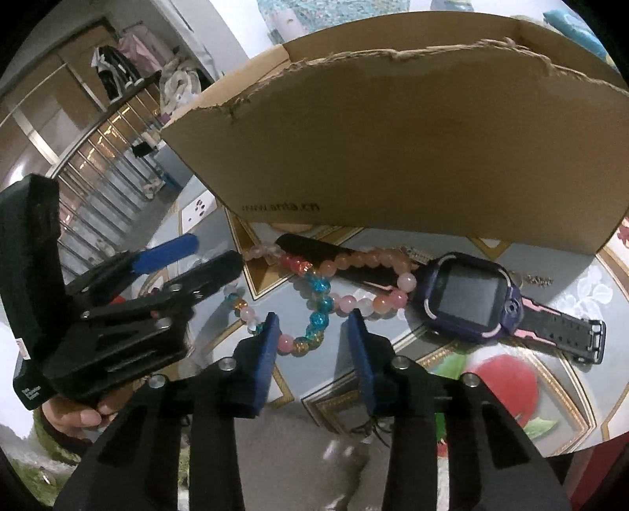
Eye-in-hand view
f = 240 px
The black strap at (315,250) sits 17 cm from the camera.
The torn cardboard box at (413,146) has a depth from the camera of 9 cm.
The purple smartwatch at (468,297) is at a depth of 10 cm.
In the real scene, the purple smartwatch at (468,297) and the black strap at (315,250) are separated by 10 cm, point to point.
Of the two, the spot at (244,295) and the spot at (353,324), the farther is the spot at (244,295).
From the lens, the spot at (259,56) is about 19 cm away.
